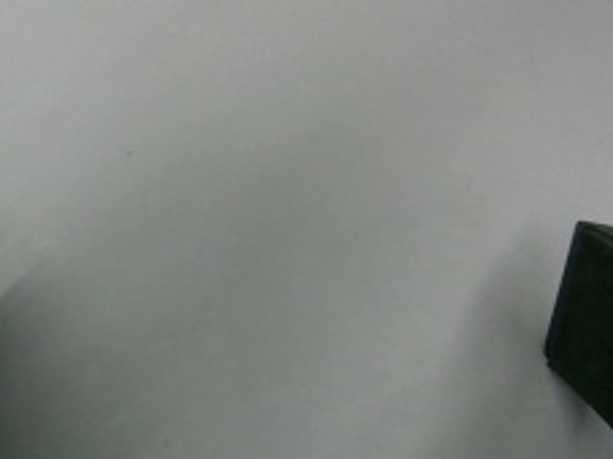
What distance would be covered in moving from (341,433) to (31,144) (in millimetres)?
75

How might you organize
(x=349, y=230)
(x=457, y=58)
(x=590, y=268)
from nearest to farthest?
(x=590, y=268) < (x=349, y=230) < (x=457, y=58)

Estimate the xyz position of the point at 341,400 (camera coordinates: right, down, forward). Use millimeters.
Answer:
(5, 27, 93)

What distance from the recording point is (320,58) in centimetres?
12.2

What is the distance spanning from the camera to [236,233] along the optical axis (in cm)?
10.3

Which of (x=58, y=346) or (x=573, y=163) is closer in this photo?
(x=58, y=346)

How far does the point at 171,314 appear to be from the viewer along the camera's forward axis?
9.5 cm

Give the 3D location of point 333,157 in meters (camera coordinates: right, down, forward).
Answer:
(0.005, -0.013, 0.112)

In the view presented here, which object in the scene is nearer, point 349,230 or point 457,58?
point 349,230

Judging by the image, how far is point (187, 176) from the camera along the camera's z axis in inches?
4.18

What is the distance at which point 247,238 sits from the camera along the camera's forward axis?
0.10m

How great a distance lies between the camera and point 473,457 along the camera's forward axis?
0.09m

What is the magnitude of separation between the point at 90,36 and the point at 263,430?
0.09 metres

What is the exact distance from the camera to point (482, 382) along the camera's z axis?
98 millimetres

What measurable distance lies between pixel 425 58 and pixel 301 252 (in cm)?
5.1

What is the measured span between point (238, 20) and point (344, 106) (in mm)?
30

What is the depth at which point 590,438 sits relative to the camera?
9.7 cm

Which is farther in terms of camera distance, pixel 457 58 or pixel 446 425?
pixel 457 58

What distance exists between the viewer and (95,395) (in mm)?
87

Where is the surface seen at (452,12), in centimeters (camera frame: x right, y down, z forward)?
(3.0, -4.6, 13.2)

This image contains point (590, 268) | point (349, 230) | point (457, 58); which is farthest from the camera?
point (457, 58)

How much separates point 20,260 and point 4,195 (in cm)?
1.3
